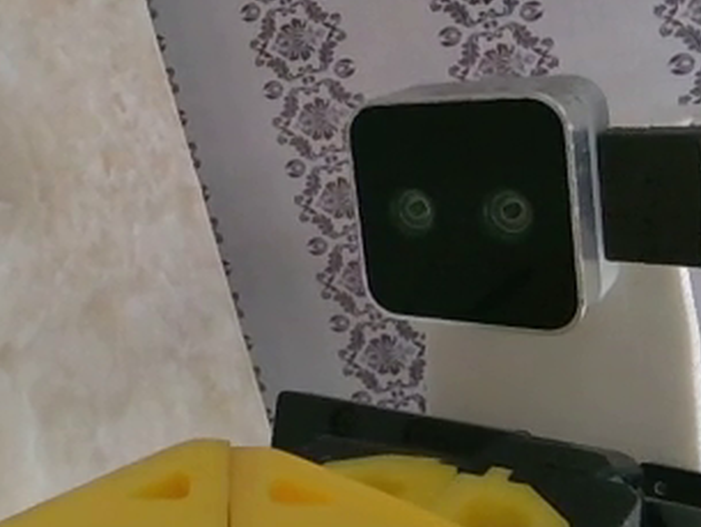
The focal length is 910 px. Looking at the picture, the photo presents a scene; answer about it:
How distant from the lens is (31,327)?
1.282 feet

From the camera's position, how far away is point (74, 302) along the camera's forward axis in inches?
16.93

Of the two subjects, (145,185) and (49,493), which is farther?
(145,185)

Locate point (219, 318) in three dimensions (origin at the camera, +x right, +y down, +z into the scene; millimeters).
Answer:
(-86, 35, 588)

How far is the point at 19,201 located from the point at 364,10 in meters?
0.321

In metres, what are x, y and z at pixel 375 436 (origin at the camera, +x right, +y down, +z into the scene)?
(0.004, 0.031, 0.173)

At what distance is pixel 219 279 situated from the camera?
60.0cm

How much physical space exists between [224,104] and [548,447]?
546mm

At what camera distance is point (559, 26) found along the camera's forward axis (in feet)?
1.996

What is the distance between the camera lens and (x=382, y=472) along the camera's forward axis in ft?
0.480

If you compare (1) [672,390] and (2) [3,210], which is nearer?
(1) [672,390]

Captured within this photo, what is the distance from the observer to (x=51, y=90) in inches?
17.52

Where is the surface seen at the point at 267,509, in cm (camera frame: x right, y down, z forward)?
(-0.7, 2.0, 7.8)

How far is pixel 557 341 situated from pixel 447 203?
0.034 metres

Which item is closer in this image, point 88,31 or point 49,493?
point 49,493

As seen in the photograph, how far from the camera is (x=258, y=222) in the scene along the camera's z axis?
0.685m

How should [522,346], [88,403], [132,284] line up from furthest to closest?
[132,284] → [88,403] → [522,346]

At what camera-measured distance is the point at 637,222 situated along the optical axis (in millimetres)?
159

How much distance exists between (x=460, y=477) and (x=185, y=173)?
46.0 centimetres

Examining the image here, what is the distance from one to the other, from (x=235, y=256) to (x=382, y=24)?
0.678 feet

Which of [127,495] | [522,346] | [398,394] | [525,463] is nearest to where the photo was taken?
[127,495]

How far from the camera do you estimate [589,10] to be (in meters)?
0.602
